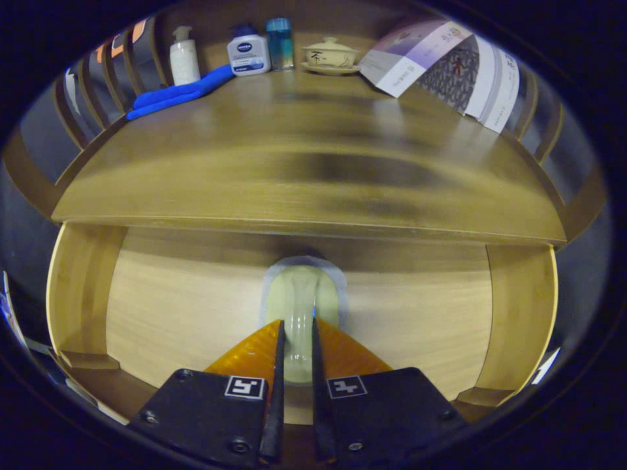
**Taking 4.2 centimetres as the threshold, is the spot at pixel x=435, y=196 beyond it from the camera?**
yep

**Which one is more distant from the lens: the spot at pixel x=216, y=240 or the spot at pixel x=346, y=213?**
spot at pixel x=216, y=240

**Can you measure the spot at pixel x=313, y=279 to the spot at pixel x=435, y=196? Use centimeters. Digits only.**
10.3

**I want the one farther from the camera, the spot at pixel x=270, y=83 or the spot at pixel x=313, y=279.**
spot at pixel x=270, y=83

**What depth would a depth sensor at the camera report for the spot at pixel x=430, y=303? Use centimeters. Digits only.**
17.3

